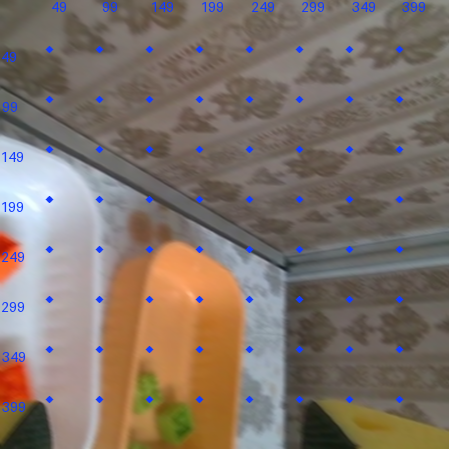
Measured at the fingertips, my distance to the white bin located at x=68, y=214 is 33.8 cm.
